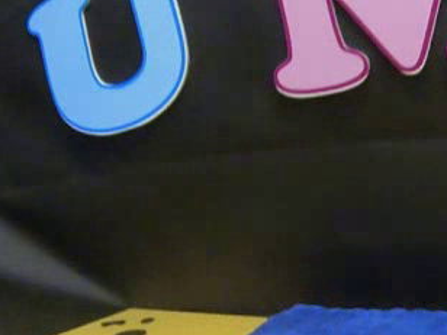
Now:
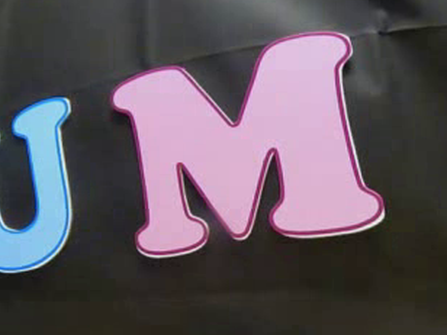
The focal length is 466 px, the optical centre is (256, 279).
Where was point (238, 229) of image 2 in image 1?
[408, 62]
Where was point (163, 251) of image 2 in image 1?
[310, 89]
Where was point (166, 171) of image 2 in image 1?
[312, 1]
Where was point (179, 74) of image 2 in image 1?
out of view
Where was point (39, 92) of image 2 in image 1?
out of view
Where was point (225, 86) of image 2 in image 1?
out of view
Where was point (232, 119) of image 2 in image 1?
out of view
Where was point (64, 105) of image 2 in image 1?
out of view
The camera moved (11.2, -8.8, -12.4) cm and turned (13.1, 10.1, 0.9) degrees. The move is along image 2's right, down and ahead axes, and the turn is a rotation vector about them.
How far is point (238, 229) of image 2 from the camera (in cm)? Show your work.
Same point in image 1: (408, 62)
Lens distortion: too large to triangulate
Estimated depth ≈ 68.2 cm
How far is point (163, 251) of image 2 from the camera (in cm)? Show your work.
Same point in image 1: (310, 89)
Lens distortion: too large to triangulate
Estimated depth ≈ 72.6 cm
